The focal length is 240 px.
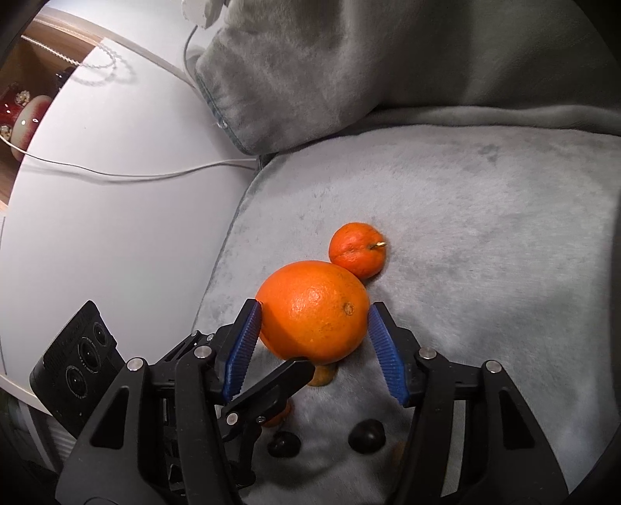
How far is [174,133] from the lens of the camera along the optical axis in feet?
0.944

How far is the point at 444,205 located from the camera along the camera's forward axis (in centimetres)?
15.0

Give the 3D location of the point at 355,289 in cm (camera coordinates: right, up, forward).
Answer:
(2.3, -2.3, 12.5)

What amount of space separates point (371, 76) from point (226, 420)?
0.826 ft

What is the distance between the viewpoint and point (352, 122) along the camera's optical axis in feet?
0.758

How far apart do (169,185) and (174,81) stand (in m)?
0.171

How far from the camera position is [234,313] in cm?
27.0

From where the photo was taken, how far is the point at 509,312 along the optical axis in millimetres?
96

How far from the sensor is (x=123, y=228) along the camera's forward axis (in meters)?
0.261

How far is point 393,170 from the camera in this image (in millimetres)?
193

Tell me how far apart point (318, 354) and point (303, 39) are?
9.18 inches

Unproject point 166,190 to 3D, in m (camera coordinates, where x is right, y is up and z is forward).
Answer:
(-0.214, 0.081, 0.299)

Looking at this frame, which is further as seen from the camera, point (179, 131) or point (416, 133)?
point (179, 131)

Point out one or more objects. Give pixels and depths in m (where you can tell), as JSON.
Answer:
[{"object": "large orange", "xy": [312, 315], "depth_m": 0.113}, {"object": "white table", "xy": [116, 232], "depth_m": 0.254}, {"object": "cable", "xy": [136, 175]}, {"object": "small tangerine", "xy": [357, 250], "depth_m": 0.158}]

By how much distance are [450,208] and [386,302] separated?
8.0cm

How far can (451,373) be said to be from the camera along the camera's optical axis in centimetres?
6.0

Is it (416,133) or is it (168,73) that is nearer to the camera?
(416,133)

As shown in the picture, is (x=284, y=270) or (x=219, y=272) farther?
(x=219, y=272)
